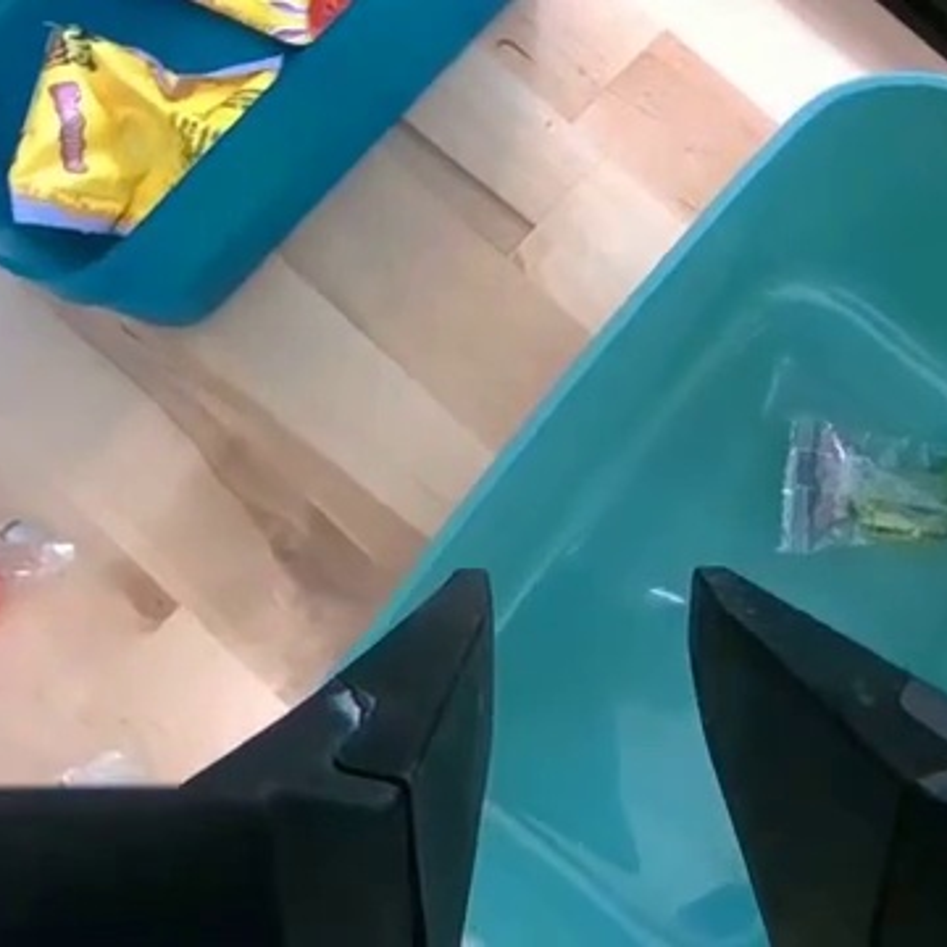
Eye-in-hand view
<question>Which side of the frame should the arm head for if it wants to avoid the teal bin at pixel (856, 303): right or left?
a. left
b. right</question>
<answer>a</answer>
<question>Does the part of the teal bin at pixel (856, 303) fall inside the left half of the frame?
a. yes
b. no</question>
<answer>b</answer>
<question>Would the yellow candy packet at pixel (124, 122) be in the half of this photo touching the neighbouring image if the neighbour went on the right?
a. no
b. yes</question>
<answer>a</answer>
